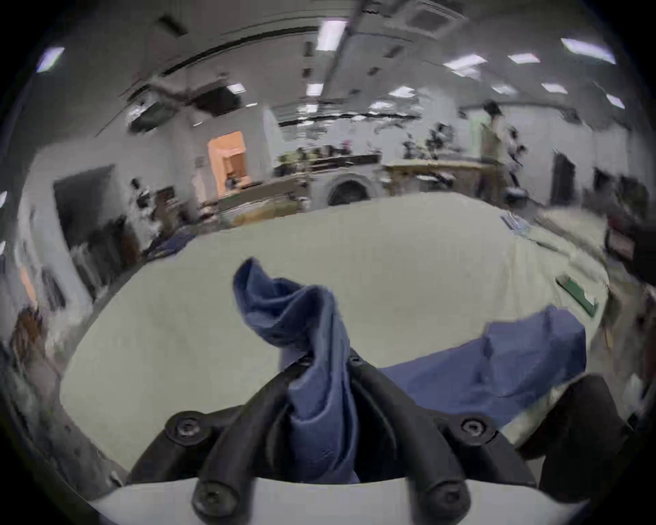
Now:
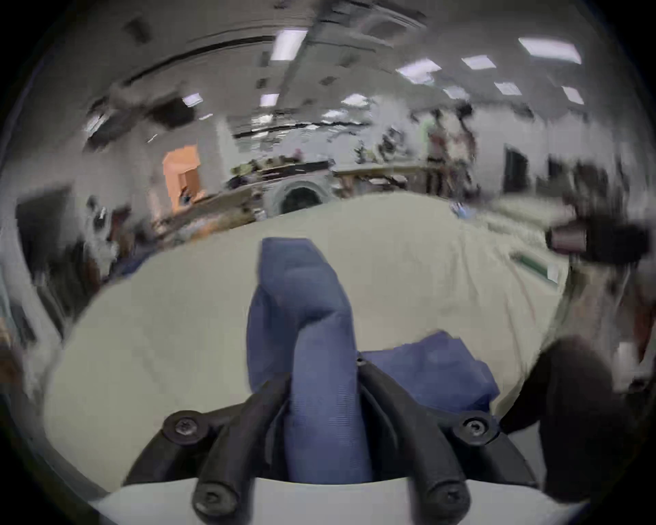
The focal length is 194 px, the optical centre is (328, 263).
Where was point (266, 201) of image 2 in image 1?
[313, 191]
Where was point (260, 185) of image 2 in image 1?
[306, 175]
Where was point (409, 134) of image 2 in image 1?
[458, 129]
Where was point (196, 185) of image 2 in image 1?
[242, 170]
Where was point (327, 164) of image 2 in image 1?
[376, 158]
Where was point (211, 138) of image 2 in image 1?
[257, 125]
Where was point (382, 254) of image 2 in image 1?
[428, 260]
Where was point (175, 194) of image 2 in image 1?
[221, 178]
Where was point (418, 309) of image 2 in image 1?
[458, 322]
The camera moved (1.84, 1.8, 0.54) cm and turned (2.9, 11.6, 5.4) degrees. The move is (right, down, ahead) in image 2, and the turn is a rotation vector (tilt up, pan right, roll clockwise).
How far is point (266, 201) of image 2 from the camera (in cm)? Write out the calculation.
In image 1: (313, 191)
Lens distortion: small
With the camera's turn undone = (313, 191) rotated by (-2.9, -11.6, -5.4) degrees = (266, 203)
Shift in y = 203 - 201 = 2 px, too small to triangulate
Depth ≈ 141.0 cm
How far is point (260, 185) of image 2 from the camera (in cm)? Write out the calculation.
In image 1: (306, 175)
Lens distortion: too large to triangulate
Depth ≈ 134.1 cm
